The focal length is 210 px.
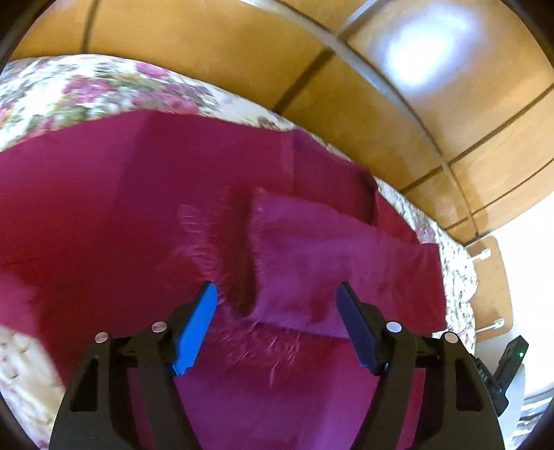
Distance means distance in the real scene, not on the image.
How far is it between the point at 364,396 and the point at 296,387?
82 mm

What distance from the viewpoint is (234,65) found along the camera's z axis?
0.785 feet

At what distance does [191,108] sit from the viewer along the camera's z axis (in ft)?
0.578

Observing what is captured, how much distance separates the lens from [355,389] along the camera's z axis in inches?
5.44

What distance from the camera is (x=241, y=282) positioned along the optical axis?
5.22 inches

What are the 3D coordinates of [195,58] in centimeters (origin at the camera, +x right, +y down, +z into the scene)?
(-12.1, -25.5, 22.0)

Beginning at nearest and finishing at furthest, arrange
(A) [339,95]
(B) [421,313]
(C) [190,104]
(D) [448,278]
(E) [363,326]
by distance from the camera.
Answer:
(E) [363,326] < (C) [190,104] < (B) [421,313] < (A) [339,95] < (D) [448,278]

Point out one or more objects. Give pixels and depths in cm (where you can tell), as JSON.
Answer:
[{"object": "floral bedspread", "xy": [87, 90]}, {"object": "small wooden stand", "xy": [491, 276]}, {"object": "magenta sweater", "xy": [121, 207], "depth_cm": 10.4}]

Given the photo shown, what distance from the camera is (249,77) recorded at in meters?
0.260

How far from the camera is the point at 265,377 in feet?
0.369

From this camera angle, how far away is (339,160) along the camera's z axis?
256 millimetres

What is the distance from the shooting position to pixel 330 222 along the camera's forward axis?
0.575 feet

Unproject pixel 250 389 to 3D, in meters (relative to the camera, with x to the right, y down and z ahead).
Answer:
(-0.016, 0.098, 0.104)

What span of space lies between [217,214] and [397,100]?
1.154ft

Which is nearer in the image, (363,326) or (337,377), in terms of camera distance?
(363,326)

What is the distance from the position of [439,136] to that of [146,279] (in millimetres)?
520

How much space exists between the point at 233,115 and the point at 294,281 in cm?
18.4

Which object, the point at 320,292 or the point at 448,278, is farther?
the point at 448,278
